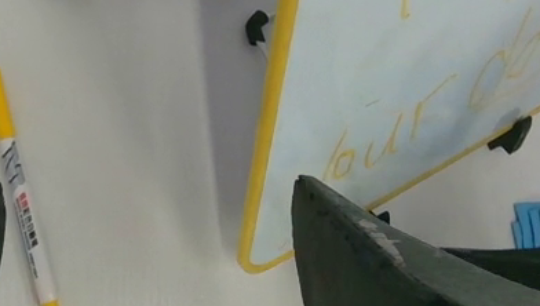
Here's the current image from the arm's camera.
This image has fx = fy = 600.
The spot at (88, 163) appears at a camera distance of 34.0 cm.
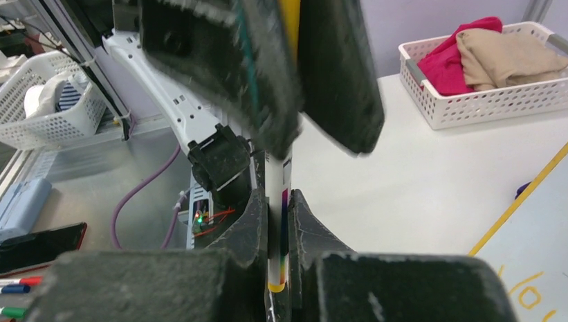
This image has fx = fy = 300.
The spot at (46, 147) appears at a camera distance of 72.9 cm.
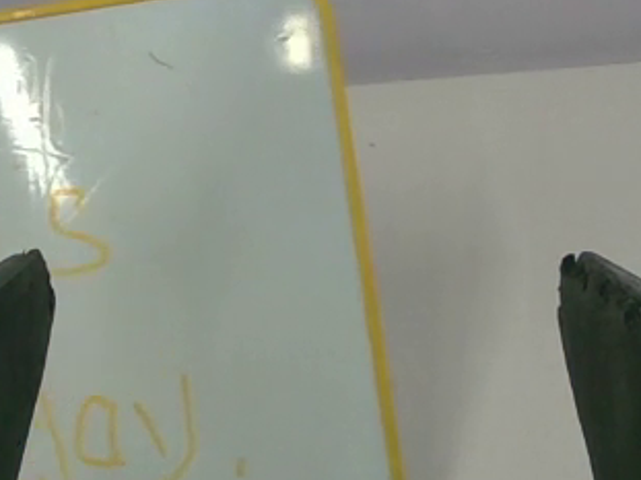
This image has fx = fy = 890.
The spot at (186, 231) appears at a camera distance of 40.7 cm.
